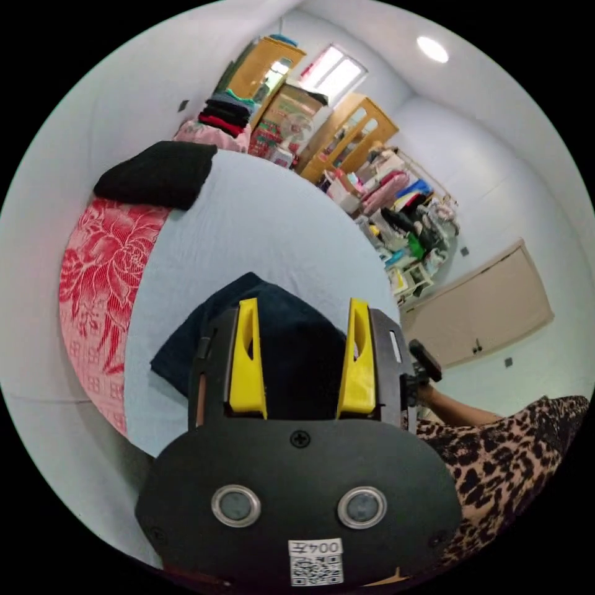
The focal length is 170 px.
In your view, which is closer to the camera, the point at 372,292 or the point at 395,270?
the point at 372,292

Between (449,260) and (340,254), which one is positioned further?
(449,260)

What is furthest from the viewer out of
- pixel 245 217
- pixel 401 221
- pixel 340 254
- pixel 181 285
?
pixel 401 221

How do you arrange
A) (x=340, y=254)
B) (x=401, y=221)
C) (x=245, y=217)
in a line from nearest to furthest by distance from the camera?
(x=245, y=217) < (x=340, y=254) < (x=401, y=221)

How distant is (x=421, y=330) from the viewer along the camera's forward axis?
207.5cm

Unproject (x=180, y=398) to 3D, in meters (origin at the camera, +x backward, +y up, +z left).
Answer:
(-0.233, -0.163, 0.207)

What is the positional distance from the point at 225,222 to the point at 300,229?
0.916ft

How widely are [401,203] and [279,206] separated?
181.5cm

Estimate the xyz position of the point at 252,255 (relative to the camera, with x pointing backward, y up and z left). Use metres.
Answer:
(-0.446, 0.129, 0.125)

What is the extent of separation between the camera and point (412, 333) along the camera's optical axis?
2.175m

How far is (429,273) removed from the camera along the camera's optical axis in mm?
1737

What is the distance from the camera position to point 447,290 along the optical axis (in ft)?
5.836

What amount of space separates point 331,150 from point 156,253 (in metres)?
3.246

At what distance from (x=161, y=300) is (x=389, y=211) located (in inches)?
76.01

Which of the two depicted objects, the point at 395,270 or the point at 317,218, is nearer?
the point at 317,218

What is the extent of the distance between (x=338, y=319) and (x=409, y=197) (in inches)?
77.78

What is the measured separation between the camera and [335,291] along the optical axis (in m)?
0.563

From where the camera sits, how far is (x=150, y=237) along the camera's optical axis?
11.93 inches

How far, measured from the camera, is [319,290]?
52.1cm

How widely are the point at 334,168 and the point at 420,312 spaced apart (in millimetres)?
2765

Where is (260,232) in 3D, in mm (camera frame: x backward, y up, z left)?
(-496, 216, 117)

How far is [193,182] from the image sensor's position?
1.129 ft

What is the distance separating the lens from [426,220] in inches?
60.45
